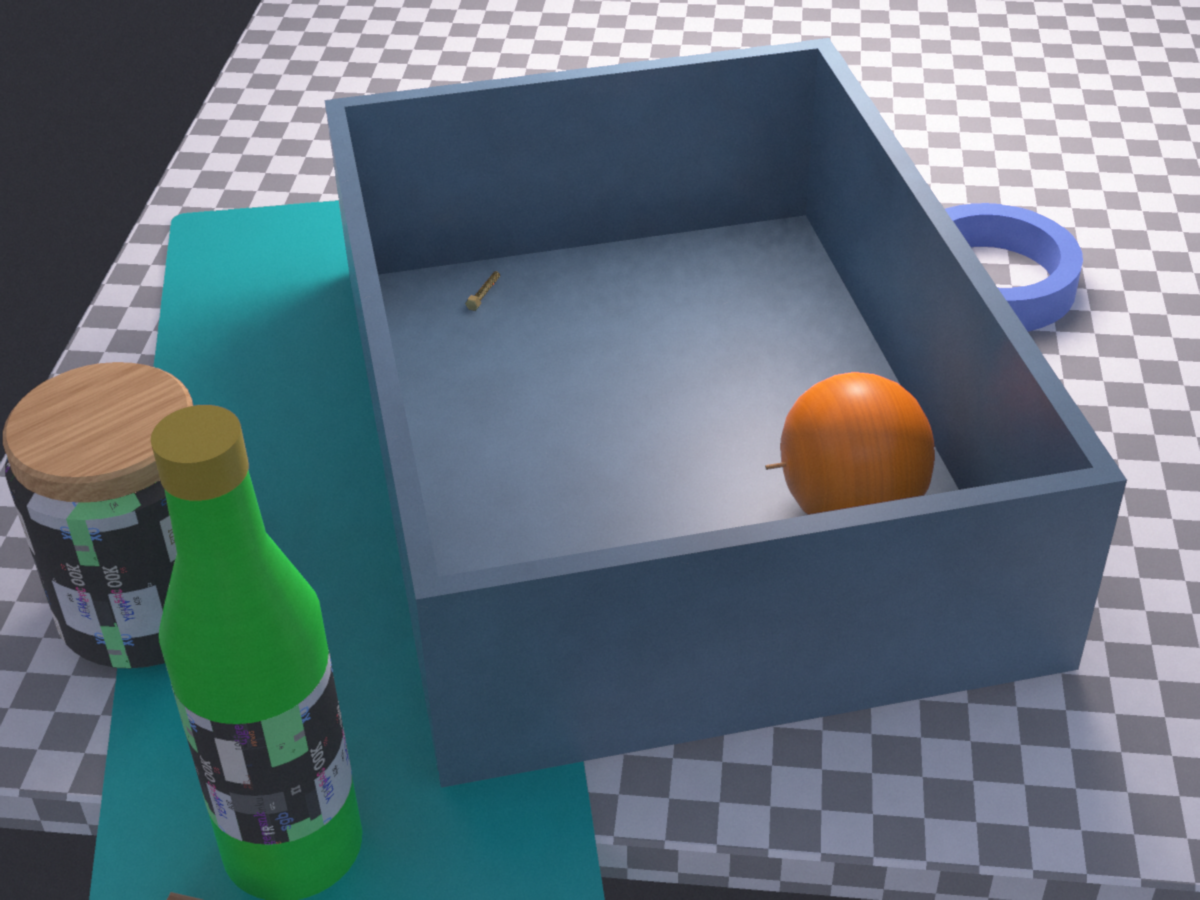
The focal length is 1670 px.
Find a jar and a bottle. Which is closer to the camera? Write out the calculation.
Jar: at (97, 505), depth ≈ 72.1 cm
Bottle: at (251, 672), depth ≈ 60.3 cm
Compare the depths: 60.3 < 72.1
Closer: bottle
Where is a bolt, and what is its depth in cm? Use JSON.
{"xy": [477, 298], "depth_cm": 99.1}
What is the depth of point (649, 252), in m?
1.036
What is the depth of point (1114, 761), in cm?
74.2
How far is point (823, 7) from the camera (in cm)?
128.5
